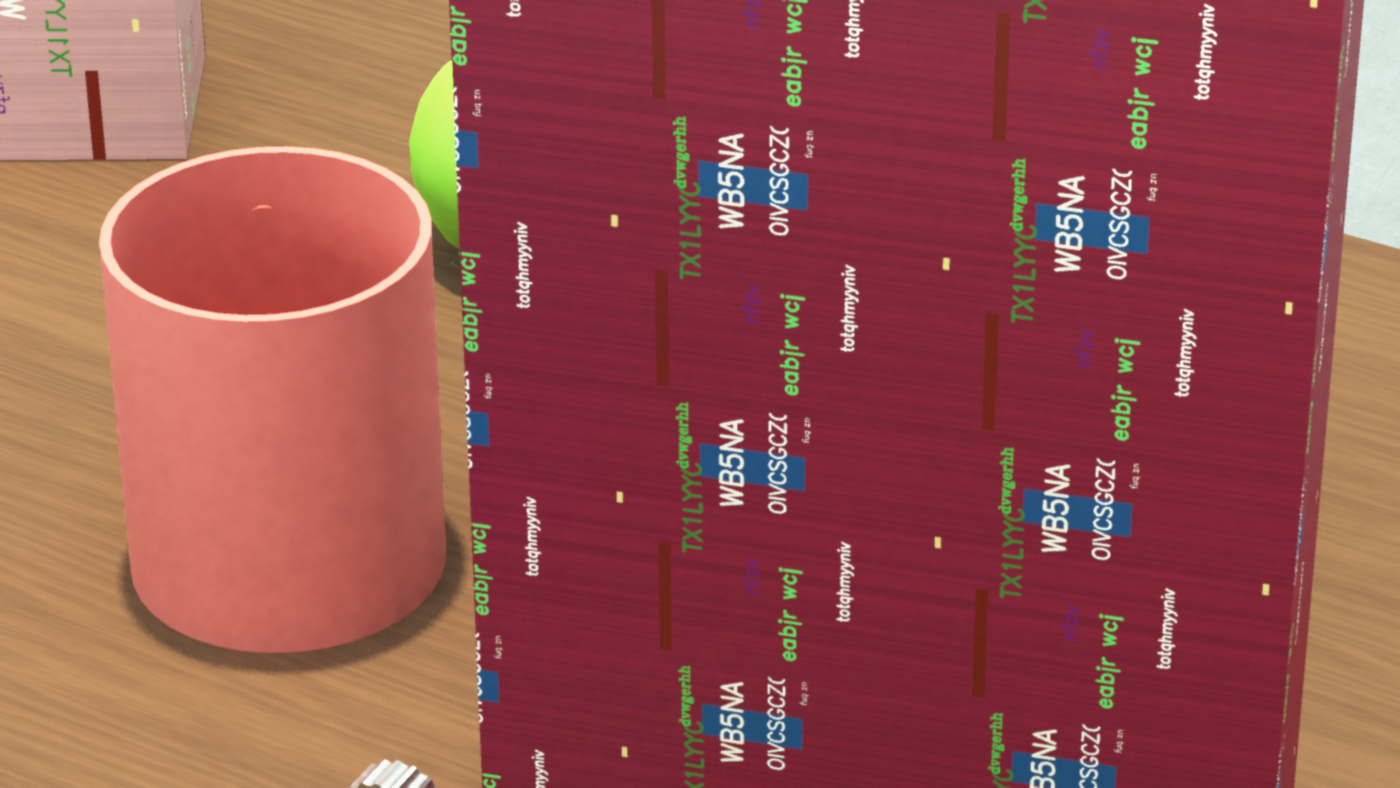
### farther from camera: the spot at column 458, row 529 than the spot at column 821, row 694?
yes

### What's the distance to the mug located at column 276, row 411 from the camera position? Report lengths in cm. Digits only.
120.9

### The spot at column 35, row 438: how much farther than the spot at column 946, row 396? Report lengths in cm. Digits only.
30.0

